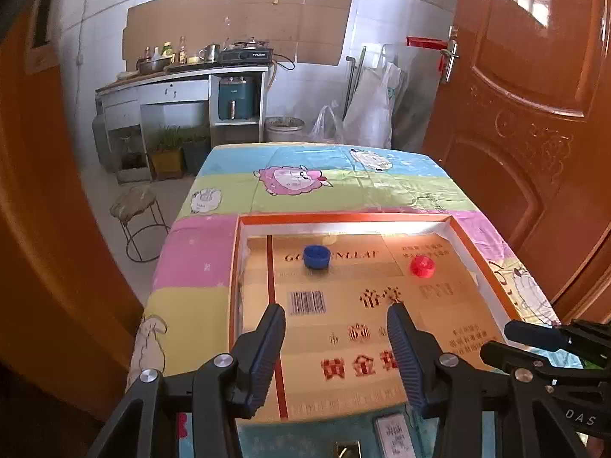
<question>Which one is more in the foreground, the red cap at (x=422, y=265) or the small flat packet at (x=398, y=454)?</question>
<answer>the small flat packet</answer>
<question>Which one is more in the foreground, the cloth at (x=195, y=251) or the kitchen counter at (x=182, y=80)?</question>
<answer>the cloth</answer>
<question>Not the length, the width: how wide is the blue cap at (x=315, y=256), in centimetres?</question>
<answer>3.1 cm</answer>
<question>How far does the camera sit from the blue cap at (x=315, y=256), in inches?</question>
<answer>11.4 in</answer>
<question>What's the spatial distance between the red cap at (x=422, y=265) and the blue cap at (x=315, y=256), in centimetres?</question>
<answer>12.6 cm</answer>
